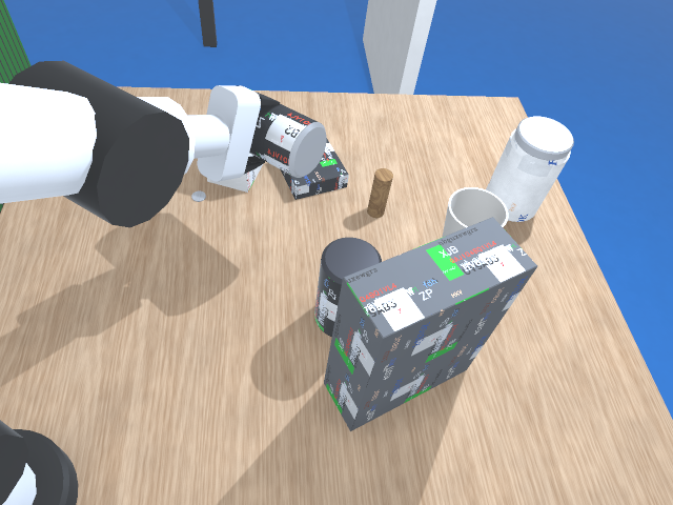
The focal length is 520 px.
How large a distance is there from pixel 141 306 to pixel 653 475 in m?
0.61

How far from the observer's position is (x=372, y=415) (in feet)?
1.83

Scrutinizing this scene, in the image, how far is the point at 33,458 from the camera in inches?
19.19

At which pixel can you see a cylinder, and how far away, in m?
(380,193), 0.716 m

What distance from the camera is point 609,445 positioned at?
0.58m

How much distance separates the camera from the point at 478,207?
27.86 inches

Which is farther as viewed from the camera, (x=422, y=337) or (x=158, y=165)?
(x=422, y=337)

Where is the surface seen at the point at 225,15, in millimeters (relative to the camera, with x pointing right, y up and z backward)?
(-553, 1181, -2590)

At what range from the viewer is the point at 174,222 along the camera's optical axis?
28.25 inches

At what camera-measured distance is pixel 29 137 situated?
307mm

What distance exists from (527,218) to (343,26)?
217.0cm

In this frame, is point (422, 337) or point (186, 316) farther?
point (186, 316)

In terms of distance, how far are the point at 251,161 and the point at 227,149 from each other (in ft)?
0.22

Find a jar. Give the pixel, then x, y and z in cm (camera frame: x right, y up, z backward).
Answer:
(530,165), at (25.7, 11.5, -68.9)

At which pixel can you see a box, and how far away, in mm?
(421, 318), 409 mm

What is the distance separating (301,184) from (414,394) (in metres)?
0.33

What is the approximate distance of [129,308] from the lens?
631mm

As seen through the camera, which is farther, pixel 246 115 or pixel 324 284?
pixel 324 284

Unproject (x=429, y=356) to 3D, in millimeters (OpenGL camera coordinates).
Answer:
(89, -99, -496)

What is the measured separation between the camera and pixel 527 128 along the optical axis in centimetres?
69.4
